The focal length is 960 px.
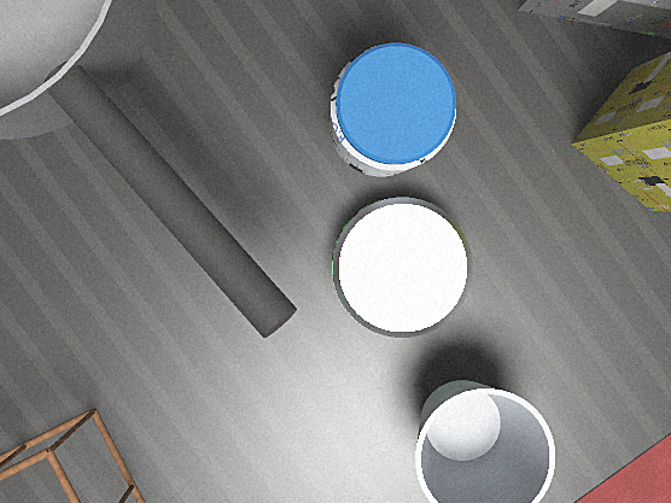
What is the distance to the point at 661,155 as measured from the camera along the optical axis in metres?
0.487

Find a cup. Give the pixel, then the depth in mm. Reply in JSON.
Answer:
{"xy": [483, 454], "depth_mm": 610}

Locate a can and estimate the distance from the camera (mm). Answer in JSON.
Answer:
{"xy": [402, 267], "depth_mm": 572}

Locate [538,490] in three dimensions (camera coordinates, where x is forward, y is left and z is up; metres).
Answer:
(0.527, -0.112, -0.132)

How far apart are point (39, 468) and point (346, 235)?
246 millimetres

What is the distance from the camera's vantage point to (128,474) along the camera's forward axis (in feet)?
1.990

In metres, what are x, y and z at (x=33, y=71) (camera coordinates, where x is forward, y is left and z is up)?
(0.595, 0.186, 0.111)

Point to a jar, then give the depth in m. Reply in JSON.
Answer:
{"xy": [391, 109], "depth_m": 0.472}

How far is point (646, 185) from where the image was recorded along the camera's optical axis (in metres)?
0.560

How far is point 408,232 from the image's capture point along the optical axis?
1.874 feet

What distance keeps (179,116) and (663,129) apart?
0.970 feet

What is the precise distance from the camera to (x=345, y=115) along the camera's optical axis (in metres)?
0.472

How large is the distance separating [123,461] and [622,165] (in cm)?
35.7

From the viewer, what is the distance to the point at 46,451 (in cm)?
50.6

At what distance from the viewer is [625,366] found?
612 millimetres

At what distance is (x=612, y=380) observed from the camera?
2.010 feet
